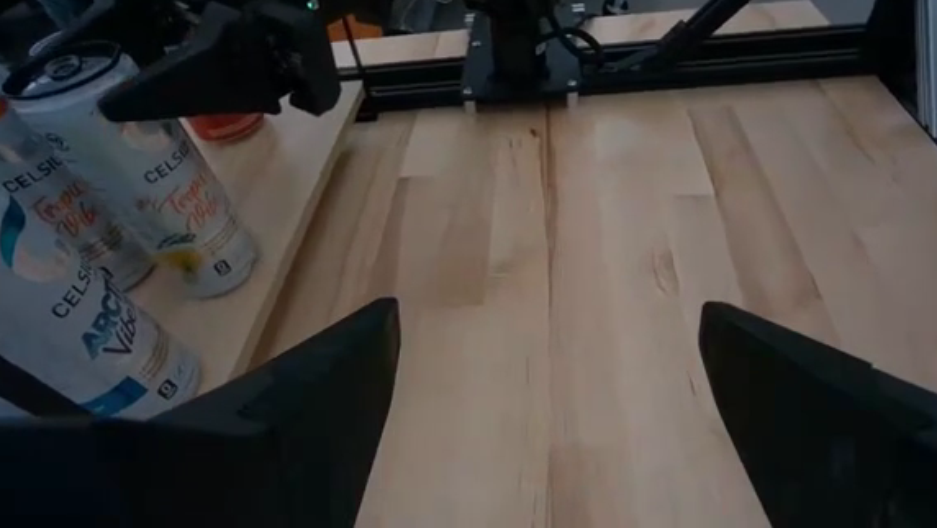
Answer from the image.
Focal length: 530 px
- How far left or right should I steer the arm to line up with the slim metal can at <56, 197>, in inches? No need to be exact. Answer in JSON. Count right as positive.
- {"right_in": -11}
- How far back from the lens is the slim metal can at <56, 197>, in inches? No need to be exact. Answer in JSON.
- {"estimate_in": 12}
